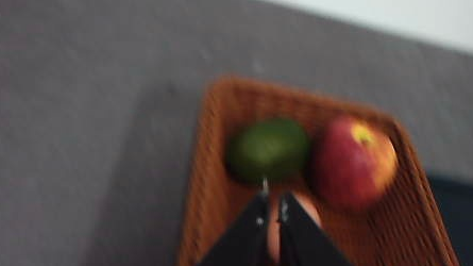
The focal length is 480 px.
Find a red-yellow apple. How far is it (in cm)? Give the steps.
Position in the image: (355, 156)
Endpoints: (329, 204), (374, 128)
Apparent size = √((374 - 329)² + (204 - 128)²) = 88 px
Physical size ≈ 7.7 cm
Depth = focal length · physical size / apparent size = 480 · 7.7 / 88 = 42.0 cm
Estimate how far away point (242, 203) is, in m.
0.403
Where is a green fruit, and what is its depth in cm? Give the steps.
Position in the image: (270, 150)
Endpoints: (230, 170), (305, 133)
Apparent size = √((305 - 230)² + (170 - 133)²) = 84 px
Physical size ≈ 7.1 cm
Depth = focal length · physical size / apparent size = 480 · 7.1 / 84 = 40.6 cm
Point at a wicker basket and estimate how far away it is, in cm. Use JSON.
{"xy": [398, 242], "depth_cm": 39.3}
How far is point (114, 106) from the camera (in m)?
0.468
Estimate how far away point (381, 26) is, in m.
0.799
